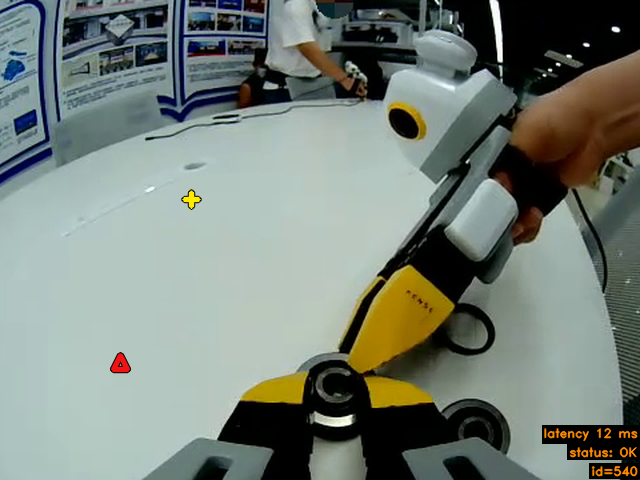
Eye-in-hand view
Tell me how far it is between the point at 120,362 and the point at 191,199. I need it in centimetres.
23.4
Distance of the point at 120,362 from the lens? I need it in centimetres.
13.5
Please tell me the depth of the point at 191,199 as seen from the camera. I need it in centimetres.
32.9
